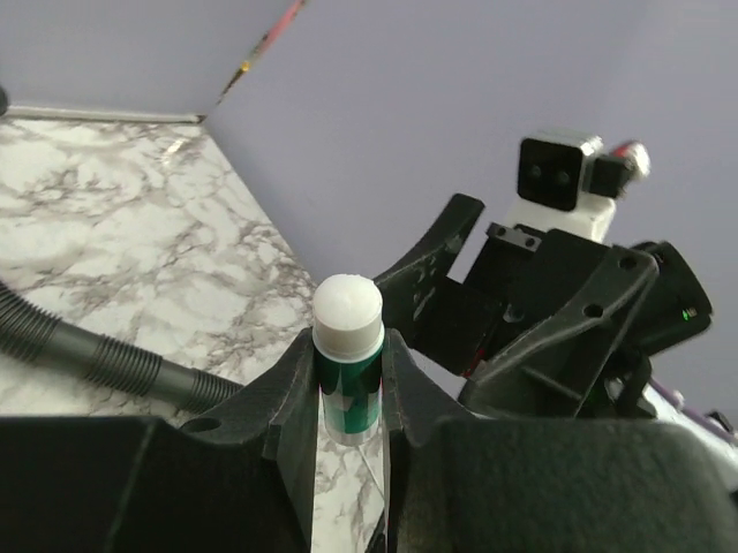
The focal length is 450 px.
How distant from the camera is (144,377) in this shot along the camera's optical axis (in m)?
0.444

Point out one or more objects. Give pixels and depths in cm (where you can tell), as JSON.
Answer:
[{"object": "green glue stick", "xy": [347, 368]}, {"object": "black corrugated hose", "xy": [104, 358], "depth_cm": 42.2}]

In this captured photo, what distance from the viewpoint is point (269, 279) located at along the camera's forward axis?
76.5 cm

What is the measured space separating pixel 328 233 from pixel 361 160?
15.2cm

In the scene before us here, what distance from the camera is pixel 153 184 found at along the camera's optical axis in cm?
66.6

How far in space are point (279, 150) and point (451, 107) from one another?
0.331 m

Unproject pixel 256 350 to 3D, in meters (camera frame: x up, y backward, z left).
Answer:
(-0.099, -0.651, 0.168)

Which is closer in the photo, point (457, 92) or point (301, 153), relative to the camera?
point (457, 92)

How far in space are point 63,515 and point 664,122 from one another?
0.777 meters

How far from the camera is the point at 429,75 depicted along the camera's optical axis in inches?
28.51

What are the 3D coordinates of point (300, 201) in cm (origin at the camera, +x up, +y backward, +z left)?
(15.6, -86.7, 13.9)

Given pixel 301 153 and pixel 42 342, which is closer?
pixel 42 342

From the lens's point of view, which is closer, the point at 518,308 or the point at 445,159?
the point at 518,308

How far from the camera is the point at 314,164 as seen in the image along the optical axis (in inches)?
32.99

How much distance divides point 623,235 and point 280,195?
603 mm

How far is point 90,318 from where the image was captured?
0.484 meters

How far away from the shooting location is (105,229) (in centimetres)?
55.8

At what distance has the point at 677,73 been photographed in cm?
60.8
